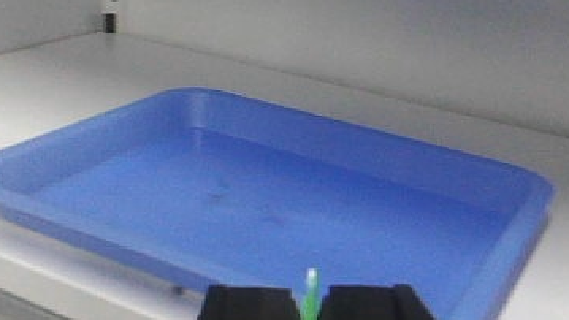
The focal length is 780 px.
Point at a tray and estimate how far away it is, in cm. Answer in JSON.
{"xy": [202, 186], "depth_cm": 56.3}
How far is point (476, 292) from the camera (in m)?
0.398
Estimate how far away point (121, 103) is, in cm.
72.2
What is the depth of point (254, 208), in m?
0.534
